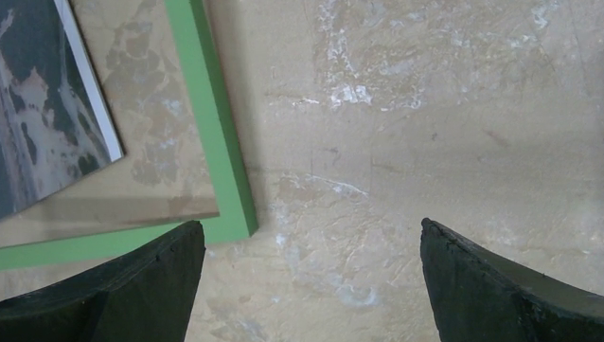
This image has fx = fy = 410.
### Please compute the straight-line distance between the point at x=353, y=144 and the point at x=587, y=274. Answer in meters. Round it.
About 0.16m

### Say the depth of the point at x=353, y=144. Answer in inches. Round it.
About 11in

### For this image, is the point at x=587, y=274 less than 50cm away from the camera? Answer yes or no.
Yes

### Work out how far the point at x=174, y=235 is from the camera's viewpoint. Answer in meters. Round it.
About 0.12m

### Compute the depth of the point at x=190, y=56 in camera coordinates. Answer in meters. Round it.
About 0.31m

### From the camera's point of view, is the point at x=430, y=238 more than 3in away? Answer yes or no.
Yes

